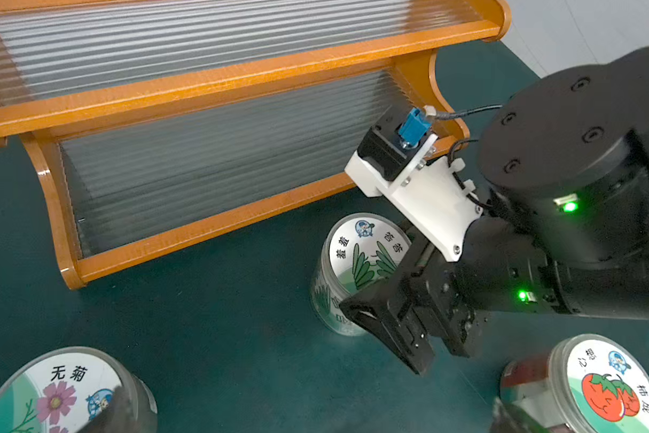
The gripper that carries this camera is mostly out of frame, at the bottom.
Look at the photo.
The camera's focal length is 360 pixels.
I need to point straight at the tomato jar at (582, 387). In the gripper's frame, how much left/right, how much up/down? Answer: 0.211 m to the right / 0.151 m down
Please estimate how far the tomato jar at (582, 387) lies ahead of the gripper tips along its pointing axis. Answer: 0.133 m
